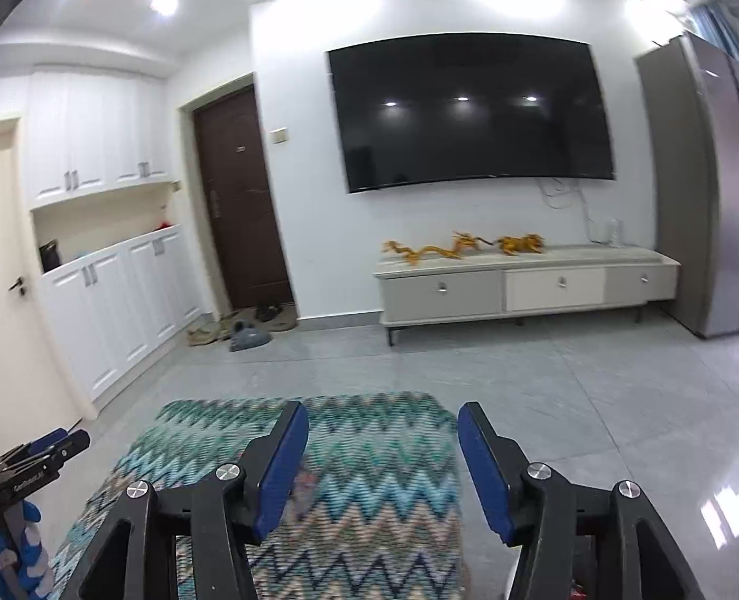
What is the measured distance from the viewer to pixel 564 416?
98.5cm

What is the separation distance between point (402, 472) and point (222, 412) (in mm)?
381

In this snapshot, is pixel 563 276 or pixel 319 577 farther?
pixel 563 276

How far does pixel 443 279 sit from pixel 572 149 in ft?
3.52

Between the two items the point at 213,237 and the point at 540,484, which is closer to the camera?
the point at 540,484

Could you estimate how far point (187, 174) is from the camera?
2268 mm

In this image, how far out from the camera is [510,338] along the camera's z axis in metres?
1.60

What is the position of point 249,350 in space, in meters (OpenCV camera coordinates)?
(-0.767, 0.315, 1.966)

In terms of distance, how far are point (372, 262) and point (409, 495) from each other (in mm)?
1599

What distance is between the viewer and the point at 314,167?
1.74m

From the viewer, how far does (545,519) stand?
54mm

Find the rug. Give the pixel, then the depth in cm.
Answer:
(368,487), 36.2 cm

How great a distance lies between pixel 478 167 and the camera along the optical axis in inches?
60.87

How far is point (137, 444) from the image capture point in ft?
1.58

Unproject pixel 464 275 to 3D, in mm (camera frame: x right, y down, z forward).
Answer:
(460, -121, 1539)

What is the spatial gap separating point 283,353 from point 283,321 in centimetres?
49.7

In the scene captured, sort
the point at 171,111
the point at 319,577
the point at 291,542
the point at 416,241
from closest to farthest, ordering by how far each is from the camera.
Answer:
the point at 319,577 < the point at 291,542 < the point at 416,241 < the point at 171,111

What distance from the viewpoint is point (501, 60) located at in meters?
1.29
